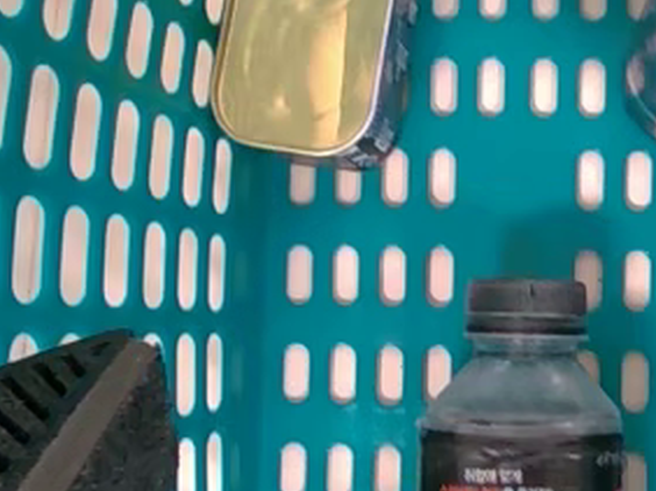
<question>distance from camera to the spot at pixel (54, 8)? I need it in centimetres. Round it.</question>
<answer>25 centimetres</answer>
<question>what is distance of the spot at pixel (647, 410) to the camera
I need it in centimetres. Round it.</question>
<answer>32 centimetres</answer>
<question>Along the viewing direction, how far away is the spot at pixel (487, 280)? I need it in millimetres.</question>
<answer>286 millimetres</answer>
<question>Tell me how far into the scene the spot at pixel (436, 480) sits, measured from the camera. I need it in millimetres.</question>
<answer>272 millimetres</answer>
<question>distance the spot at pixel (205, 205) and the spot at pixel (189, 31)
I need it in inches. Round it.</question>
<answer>2 inches</answer>
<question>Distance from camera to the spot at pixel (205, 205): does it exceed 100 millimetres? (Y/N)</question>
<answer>Y</answer>
